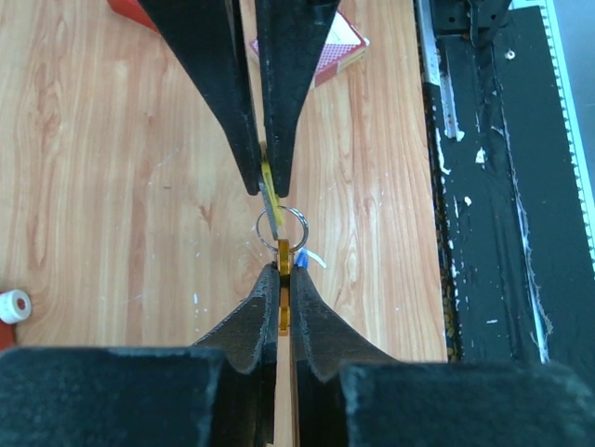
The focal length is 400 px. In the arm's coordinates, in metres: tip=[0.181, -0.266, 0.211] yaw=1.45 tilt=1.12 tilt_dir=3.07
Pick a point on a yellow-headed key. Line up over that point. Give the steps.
Yellow-headed key: at (268, 197)
Going straight down, the gripper lands at: (308, 301)
Error right in the image ≈ -0.006 m
Error up in the image ≈ 0.027 m
Image right, in the arm's axes = (cos(yaw), sin(yaw)) = (cos(1.45), sin(1.45)) = (0.121, 0.993)
Image up, in the arm's axes = (-sin(yaw), cos(yaw)) = (-0.993, 0.121)
Move = error right × image right + error up × image up = -0.006 × (0.121, 0.993) + 0.027 × (-0.993, 0.121) = (-0.028, -0.003) m
Goal = tip + move = (0.181, -0.266) + (-0.028, -0.003) = (0.153, -0.269) m
Length of the move = √((-0.028)² + (-0.003)²) = 0.028 m
Lined up to begin with (within 0.02 m)? 0.028 ≥ 0.02, so no
